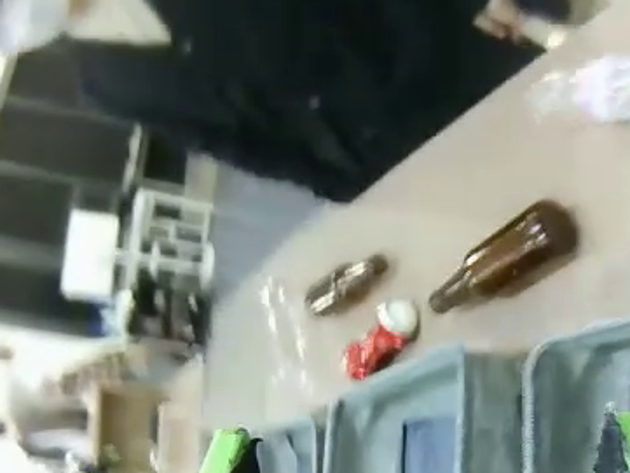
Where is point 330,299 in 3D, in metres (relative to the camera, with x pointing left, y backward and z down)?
(-0.022, -0.921, 0.091)

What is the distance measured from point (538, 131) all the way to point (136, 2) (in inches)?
22.39

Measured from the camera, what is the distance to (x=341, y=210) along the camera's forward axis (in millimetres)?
1043

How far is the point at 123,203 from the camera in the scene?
178.98 inches

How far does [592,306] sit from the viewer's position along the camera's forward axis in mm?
502

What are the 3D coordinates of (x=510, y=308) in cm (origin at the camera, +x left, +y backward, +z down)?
(-19.2, -60.4, 7.0)

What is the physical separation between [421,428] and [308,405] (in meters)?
0.352

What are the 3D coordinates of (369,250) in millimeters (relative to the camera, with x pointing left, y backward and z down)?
(-78, -917, 20)

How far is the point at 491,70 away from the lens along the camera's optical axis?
3.311ft

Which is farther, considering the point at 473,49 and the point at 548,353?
the point at 473,49

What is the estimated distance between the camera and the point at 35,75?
4.360 meters

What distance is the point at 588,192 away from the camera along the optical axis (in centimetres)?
53.3

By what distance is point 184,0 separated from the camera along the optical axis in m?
0.843

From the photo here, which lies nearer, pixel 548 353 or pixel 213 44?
pixel 548 353

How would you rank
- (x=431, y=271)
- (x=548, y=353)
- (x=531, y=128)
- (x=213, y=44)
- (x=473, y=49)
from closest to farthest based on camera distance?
(x=548, y=353) < (x=531, y=128) < (x=431, y=271) < (x=213, y=44) < (x=473, y=49)

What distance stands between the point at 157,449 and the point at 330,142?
1.885 meters

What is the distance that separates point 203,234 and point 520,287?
4.286 metres

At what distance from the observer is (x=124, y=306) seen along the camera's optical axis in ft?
14.614

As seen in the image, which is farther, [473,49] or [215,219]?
[215,219]

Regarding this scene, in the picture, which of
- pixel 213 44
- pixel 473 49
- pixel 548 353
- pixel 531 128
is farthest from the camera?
pixel 473 49

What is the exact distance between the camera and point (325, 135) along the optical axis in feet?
3.219

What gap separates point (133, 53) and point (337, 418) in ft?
1.876

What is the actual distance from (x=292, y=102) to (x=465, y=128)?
301 millimetres
